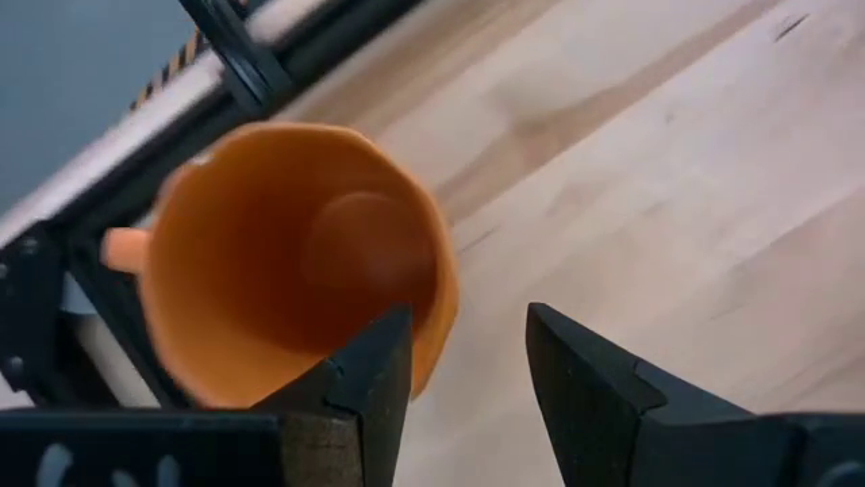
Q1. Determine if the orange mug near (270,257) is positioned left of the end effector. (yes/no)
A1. yes

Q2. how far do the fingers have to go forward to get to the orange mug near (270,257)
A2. 8.3 centimetres

